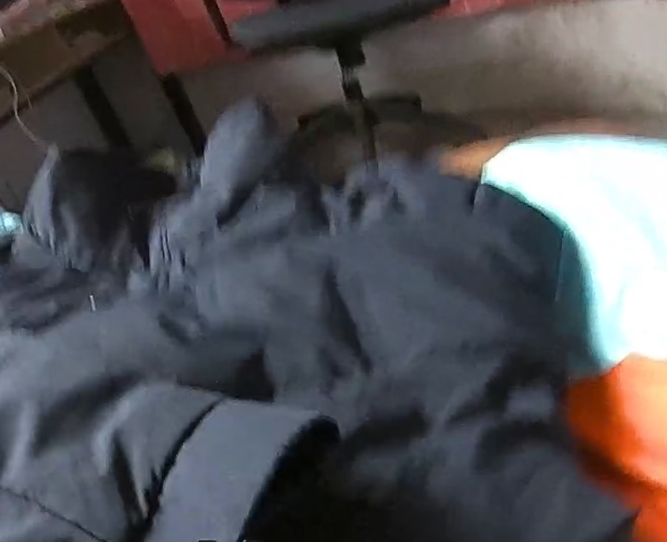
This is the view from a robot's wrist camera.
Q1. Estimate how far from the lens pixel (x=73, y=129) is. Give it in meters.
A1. 1.610 meters or so.

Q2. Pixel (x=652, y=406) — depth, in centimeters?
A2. Its depth is about 21.6 centimeters.

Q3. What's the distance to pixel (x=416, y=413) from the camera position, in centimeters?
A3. Approximately 18.8 centimeters.

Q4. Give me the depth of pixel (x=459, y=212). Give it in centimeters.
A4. Pixel (x=459, y=212) sits about 29.1 centimeters away.

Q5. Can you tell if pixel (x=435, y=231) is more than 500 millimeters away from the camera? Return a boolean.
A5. False

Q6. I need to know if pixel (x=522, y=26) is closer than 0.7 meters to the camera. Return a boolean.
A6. False

